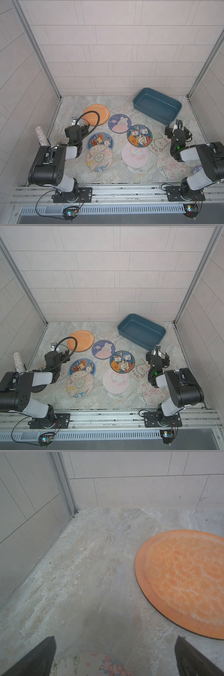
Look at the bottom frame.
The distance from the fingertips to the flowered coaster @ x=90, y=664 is 8.3 cm.
